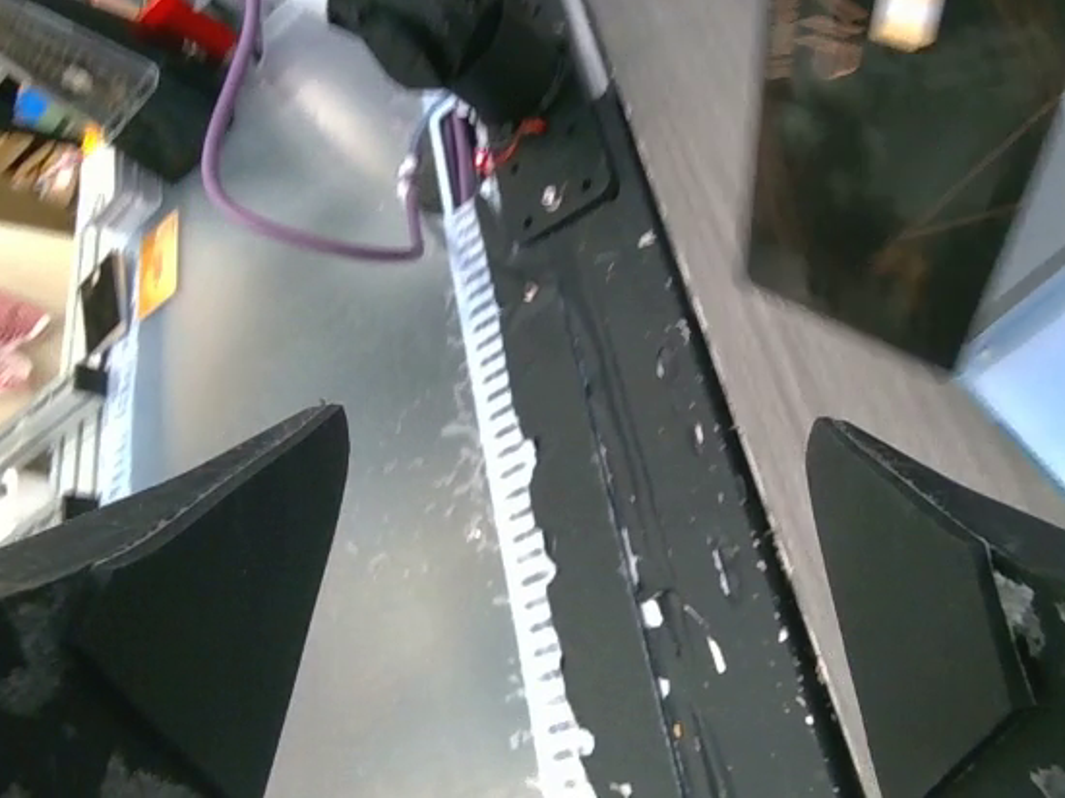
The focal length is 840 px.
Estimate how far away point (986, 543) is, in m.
0.09
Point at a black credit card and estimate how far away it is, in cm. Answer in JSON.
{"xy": [926, 33], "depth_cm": 13.2}
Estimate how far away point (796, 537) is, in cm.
33.2
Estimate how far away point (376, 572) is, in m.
0.46
